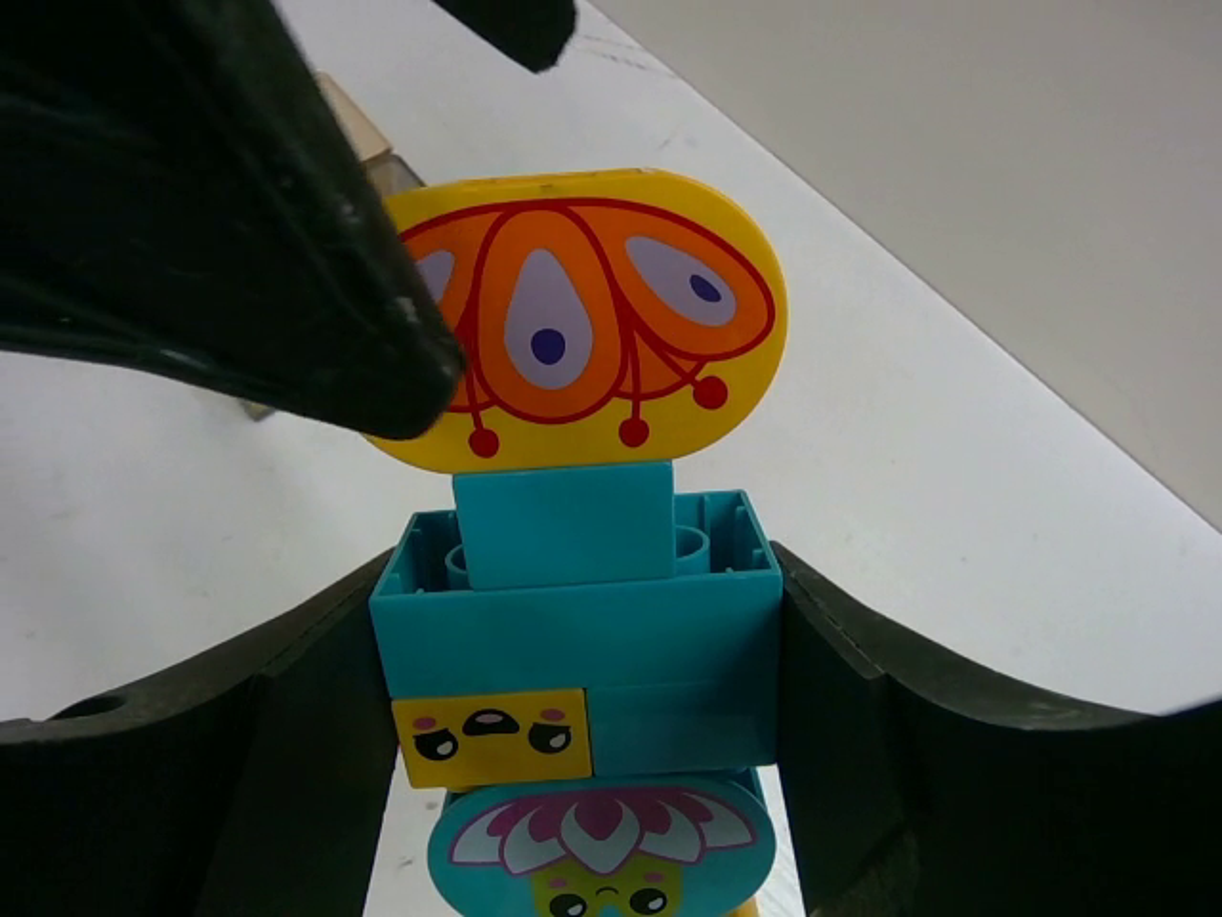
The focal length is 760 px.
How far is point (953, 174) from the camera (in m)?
0.491
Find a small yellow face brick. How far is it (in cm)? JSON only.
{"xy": [478, 740], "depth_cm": 12.1}
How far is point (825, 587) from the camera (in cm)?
11.5
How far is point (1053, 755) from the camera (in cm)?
4.6
